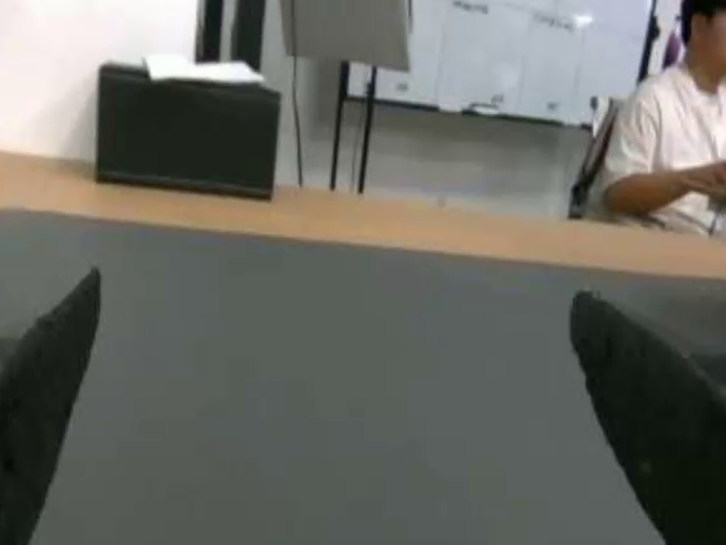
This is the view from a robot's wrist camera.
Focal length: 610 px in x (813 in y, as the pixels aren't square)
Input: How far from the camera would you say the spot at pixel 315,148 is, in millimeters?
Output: ~3012 mm
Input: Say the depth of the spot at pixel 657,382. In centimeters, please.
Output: ~11.0 cm
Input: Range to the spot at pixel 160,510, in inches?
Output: ~8.9 in
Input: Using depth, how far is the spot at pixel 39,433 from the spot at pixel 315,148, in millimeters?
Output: ~2960 mm
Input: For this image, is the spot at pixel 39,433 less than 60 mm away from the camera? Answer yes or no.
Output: no
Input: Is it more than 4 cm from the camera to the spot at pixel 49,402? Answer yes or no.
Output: yes
